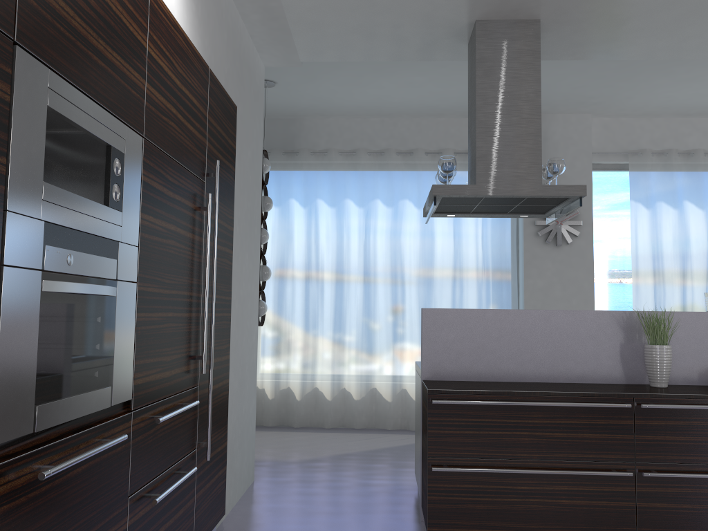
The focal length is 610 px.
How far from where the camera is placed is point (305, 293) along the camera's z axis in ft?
22.3

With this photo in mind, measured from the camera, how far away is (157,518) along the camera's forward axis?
2447 millimetres

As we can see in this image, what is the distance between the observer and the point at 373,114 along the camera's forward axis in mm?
6899

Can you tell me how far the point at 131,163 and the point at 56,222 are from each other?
21.8 inches

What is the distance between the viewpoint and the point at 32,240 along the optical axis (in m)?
1.56

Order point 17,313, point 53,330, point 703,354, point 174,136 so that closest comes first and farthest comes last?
point 17,313 → point 53,330 → point 174,136 → point 703,354

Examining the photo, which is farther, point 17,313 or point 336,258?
point 336,258

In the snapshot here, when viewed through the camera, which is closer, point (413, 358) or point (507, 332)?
point (507, 332)

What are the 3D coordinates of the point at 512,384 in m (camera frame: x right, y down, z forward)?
(0.94, 0.70, 3.62)

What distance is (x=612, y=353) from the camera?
3.77 m

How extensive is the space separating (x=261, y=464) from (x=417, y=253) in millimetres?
2859

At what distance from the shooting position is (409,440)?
6.18 metres

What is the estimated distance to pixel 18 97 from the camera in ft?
4.89

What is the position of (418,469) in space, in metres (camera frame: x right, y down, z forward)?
(0.43, 1.35, 4.08)

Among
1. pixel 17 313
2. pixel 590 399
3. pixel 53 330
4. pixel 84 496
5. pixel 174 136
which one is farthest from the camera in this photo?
pixel 590 399

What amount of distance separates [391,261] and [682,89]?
337cm

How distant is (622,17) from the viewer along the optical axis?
398cm

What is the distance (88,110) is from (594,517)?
308 centimetres

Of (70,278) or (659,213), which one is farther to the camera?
(659,213)

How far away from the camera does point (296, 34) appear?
429 cm

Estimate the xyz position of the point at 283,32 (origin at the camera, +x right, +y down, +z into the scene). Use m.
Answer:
(-0.49, -1.62, 4.26)

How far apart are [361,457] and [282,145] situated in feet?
11.8

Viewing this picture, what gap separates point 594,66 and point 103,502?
527cm
